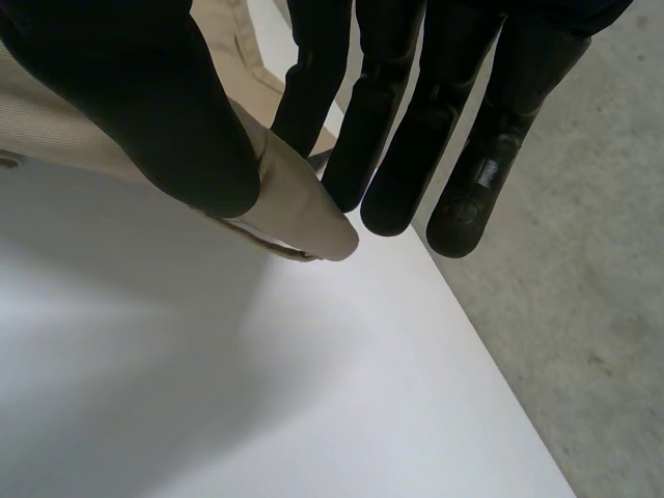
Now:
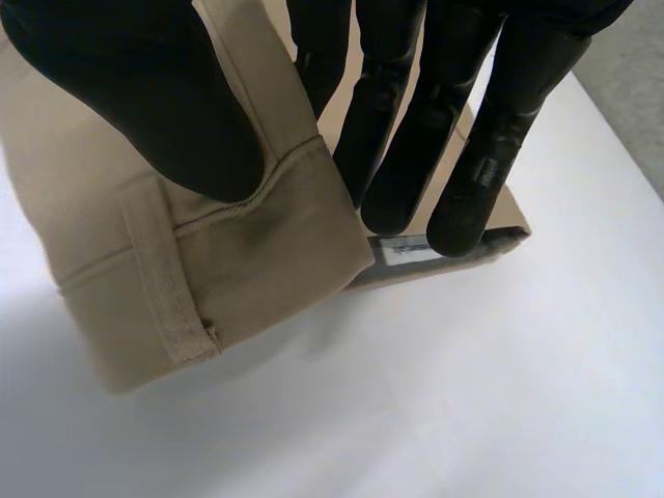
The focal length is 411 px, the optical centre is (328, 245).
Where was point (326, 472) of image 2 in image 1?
out of view
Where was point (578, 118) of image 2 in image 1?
hidden
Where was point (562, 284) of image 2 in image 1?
[336, 393]
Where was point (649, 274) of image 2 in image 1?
[449, 388]
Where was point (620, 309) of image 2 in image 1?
[410, 427]
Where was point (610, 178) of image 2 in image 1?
[416, 288]
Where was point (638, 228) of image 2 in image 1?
[441, 340]
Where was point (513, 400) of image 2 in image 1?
out of view
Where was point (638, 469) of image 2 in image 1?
out of view
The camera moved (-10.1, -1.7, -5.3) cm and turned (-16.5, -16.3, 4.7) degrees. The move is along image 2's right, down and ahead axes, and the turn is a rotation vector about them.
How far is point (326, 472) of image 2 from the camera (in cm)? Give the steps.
In image 1: out of view, so can't triangulate
Depth by eye ≈ 17.7 cm
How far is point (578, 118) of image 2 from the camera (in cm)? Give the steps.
In image 1: hidden, so can't triangulate
Depth by eye ≈ 50.9 cm
